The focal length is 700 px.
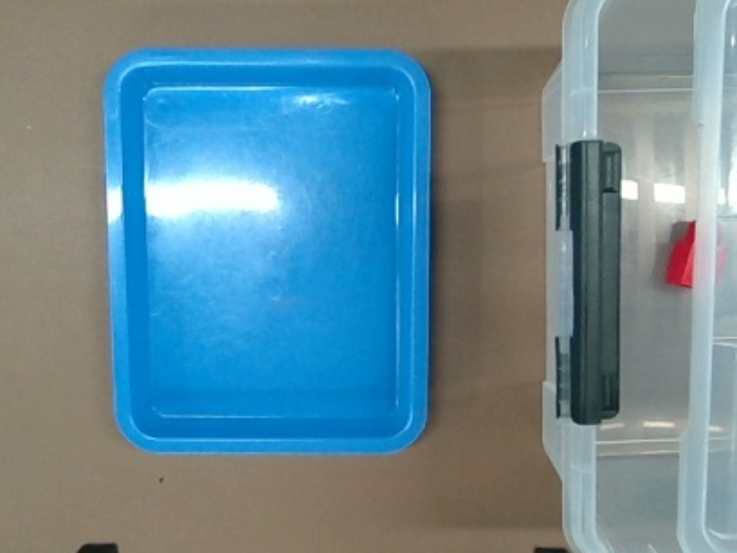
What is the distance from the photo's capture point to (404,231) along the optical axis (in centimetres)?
59.6

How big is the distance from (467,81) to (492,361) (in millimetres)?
241

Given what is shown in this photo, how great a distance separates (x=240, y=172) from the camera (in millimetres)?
602

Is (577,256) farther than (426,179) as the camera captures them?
No

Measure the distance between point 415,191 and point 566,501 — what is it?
0.27m

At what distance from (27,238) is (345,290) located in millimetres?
277

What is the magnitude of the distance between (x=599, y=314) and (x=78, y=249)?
0.43 meters

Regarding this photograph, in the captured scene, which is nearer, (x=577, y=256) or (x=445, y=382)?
(x=577, y=256)

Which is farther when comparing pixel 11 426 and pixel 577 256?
pixel 11 426

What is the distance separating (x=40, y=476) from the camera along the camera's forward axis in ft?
2.01

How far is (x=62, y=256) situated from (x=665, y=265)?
1.719 ft

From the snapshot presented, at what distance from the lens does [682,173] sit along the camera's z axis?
0.61 metres

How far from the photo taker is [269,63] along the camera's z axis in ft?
1.88

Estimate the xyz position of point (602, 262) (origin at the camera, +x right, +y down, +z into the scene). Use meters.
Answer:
(0.146, -0.009, 0.436)

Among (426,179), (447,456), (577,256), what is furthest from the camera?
(447,456)

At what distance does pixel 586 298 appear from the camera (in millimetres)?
436

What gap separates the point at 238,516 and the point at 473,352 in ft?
0.84

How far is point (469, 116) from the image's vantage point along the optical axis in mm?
604

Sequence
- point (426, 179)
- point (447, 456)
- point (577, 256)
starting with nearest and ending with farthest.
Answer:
point (577, 256)
point (426, 179)
point (447, 456)

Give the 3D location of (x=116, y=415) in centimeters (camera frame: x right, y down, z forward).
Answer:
(-21.6, 11.9, 59.1)

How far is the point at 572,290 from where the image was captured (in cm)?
44.4

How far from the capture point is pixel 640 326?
2.008 feet

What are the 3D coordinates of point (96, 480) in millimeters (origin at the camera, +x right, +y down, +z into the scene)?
(-244, 183, 614)
